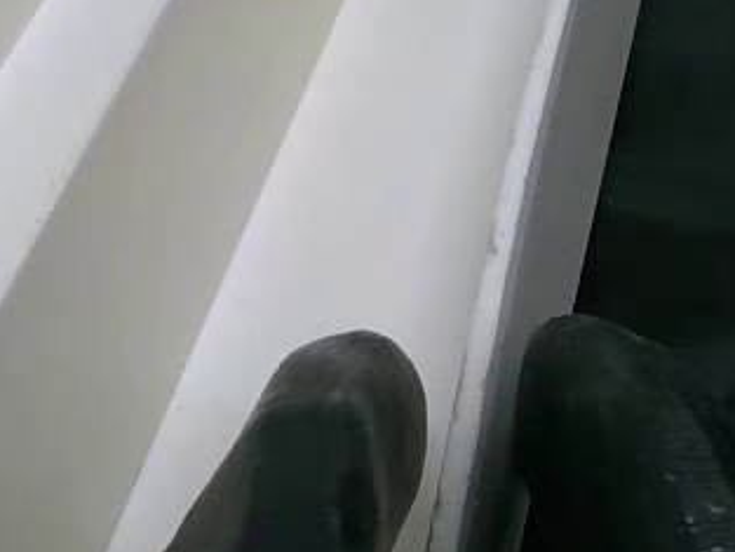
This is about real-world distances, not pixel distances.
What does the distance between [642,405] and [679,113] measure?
3.27 inches

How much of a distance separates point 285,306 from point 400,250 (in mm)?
21

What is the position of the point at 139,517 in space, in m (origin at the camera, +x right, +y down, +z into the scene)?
(-0.034, 0.036, 0.140)

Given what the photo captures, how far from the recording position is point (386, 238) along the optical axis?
0.16 meters

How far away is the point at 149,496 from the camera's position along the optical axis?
0.14m

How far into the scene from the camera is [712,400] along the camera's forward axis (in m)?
0.07

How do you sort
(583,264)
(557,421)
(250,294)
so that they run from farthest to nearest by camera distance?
(250,294)
(583,264)
(557,421)

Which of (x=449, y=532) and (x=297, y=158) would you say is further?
(x=297, y=158)

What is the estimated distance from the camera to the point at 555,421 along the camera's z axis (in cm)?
8.0

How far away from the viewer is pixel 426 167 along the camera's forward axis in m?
0.16

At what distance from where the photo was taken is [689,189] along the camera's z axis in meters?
0.13

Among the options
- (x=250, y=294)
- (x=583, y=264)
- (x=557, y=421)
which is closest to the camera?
(x=557, y=421)

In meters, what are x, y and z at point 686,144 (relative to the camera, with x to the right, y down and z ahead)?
(0.047, -0.019, 0.139)

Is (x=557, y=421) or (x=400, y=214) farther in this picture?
(x=400, y=214)

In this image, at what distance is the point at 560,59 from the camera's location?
0.386ft

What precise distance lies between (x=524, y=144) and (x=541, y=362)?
3.1 centimetres

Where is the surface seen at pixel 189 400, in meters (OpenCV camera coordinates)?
(-0.028, 0.020, 0.152)

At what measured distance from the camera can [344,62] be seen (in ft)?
0.59

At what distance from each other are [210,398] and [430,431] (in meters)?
0.06

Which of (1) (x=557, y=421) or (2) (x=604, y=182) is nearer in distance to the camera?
(1) (x=557, y=421)

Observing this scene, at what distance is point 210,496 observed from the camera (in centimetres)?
7.4
